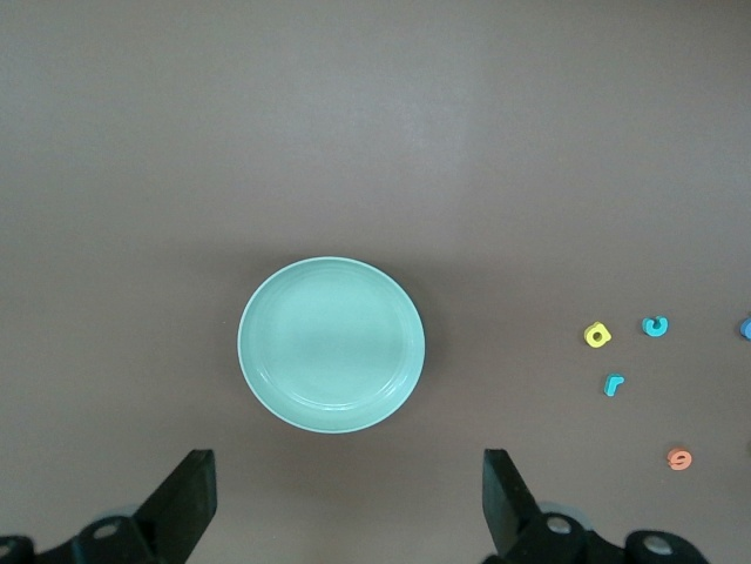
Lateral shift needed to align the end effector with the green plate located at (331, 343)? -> About 4.3 centimeters to the left, I think.
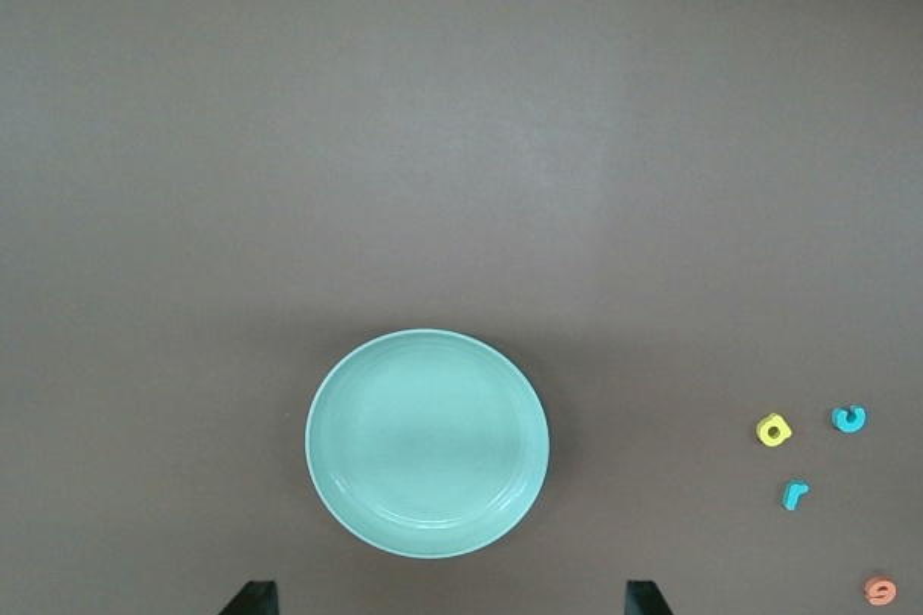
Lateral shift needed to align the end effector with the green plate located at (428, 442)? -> About 4.3 centimeters to the left, I think.
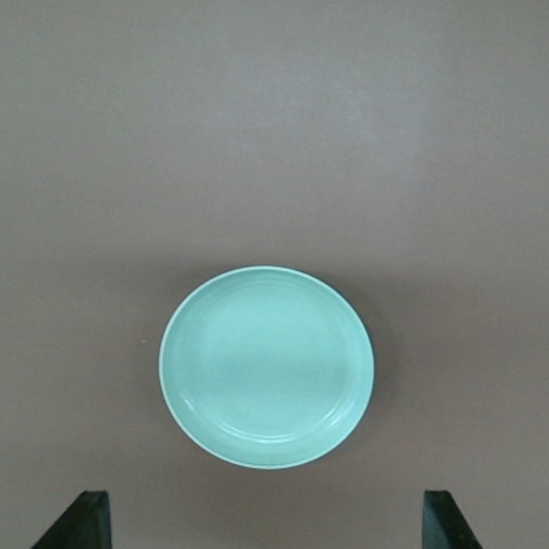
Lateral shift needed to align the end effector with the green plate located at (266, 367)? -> About 2.4 centimeters to the left, I think.
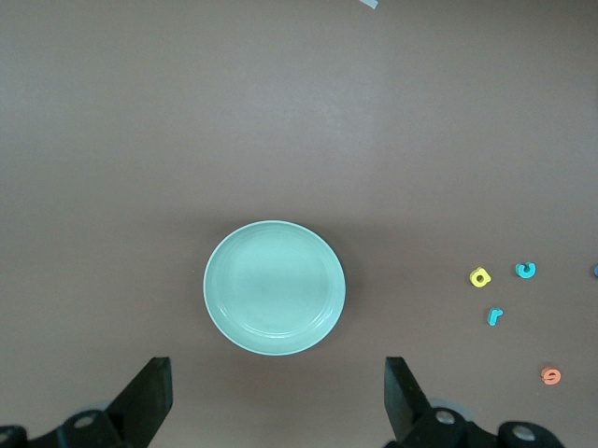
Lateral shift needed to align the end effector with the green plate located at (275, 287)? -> About 2.9 centimeters to the left, I think.
